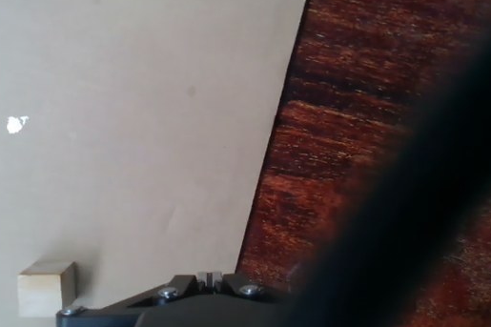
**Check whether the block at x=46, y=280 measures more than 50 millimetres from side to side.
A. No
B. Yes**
A

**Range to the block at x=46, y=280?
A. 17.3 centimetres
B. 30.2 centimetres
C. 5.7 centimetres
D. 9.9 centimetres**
B

